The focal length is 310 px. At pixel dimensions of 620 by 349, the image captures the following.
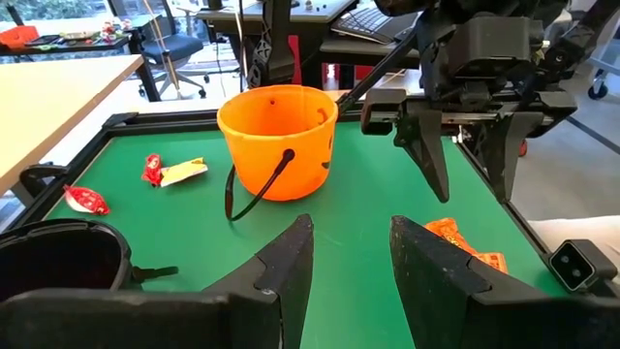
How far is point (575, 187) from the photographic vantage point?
1760 mm

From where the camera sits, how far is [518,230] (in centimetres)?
44.1

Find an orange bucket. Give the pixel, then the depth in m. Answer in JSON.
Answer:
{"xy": [277, 138], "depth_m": 0.398}

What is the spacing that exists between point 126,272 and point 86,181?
1.357ft

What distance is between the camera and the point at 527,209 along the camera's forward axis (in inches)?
64.57

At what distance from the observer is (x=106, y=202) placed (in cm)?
51.8

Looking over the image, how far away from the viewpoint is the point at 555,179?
1.82m

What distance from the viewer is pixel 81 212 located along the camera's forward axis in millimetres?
494

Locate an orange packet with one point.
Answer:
[462, 246]

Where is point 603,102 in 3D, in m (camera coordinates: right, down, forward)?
(2.338, -0.608, 2.501)

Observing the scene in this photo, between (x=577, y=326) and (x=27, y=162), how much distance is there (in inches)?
31.53

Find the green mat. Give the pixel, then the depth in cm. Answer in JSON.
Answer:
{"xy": [367, 209], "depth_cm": 48.3}

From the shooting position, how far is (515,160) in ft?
0.86

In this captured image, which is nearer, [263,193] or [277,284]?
[277,284]

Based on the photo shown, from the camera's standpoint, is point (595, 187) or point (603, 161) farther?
point (603, 161)

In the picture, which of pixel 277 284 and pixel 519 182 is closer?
pixel 277 284

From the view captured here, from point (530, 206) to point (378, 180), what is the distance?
5.061 ft

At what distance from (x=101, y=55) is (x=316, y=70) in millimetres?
1322

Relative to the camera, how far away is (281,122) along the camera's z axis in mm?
564

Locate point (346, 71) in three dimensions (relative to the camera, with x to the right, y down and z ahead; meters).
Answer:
(0.122, -0.389, 1.143)
